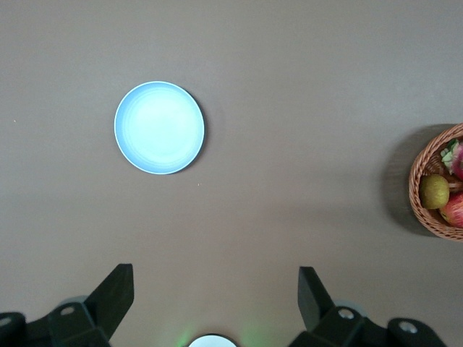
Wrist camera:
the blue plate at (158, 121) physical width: 0.20 meters
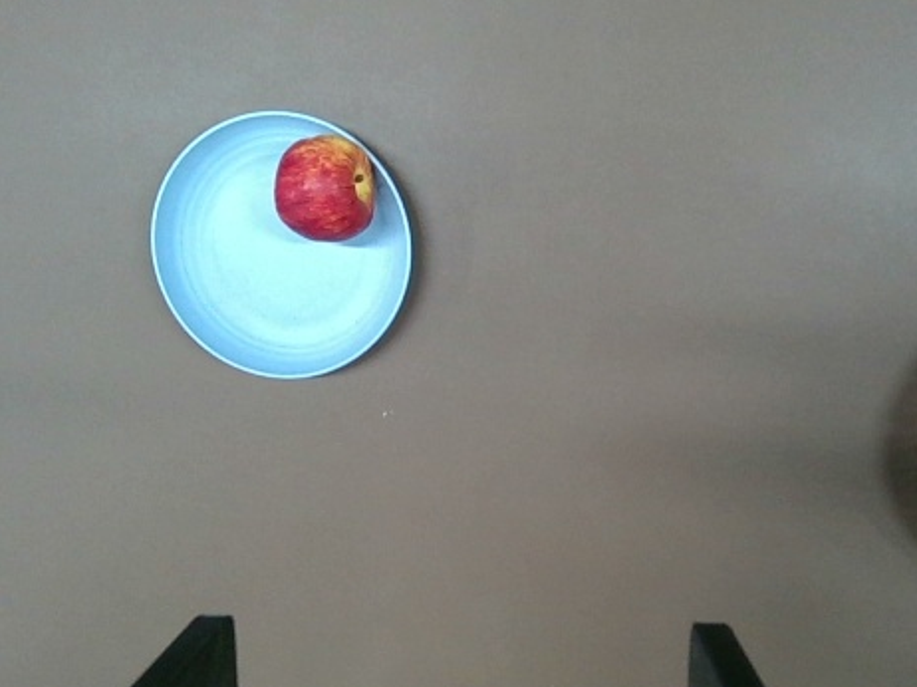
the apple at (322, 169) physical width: 0.07 meters
